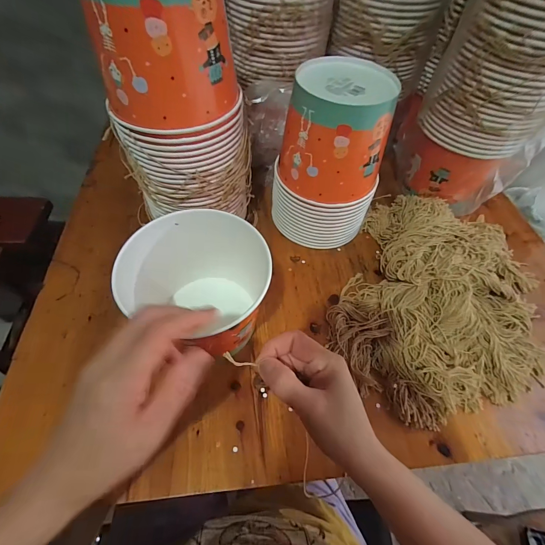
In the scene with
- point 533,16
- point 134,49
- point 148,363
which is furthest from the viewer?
point 533,16

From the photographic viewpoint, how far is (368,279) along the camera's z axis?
47.9cm

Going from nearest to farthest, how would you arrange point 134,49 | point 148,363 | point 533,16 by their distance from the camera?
1. point 148,363
2. point 134,49
3. point 533,16

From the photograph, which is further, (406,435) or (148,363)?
(406,435)

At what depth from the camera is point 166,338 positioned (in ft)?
0.640

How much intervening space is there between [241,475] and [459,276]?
0.379 m

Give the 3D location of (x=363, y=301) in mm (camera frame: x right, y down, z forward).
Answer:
(132, 42, 431)

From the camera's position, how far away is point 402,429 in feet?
1.169

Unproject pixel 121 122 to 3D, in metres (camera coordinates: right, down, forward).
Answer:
(-0.174, -0.173, 0.340)

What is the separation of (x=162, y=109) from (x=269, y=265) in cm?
20.0

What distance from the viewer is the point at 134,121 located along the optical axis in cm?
32.8

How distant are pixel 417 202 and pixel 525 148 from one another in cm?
15.8

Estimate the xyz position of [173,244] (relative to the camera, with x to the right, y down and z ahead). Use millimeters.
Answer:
(-128, -37, 380)

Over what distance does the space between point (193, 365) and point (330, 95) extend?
340 mm

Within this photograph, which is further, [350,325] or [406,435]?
[350,325]

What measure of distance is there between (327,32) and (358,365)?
50.6cm

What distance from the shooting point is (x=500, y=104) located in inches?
15.56

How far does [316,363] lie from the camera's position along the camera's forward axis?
24.4 cm

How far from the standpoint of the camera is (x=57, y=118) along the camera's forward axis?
0.775 metres

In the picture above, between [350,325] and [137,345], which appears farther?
[350,325]

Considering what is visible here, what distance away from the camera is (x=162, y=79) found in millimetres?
293

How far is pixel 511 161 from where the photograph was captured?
459mm

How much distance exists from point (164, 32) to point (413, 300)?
41.9cm
